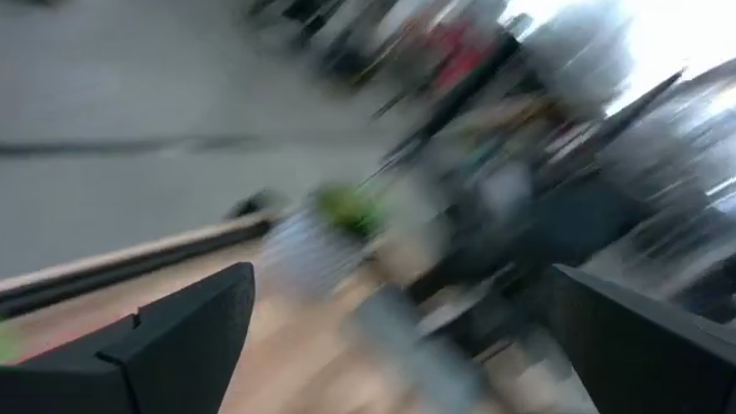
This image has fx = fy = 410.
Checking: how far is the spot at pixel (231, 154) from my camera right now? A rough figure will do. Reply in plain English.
The depth is 2.3 m.
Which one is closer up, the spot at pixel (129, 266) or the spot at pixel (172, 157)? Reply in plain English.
It looks like the spot at pixel (129, 266) is nearer.
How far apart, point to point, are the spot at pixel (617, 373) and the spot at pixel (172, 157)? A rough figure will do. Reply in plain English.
About 2.2 m, straight-line.
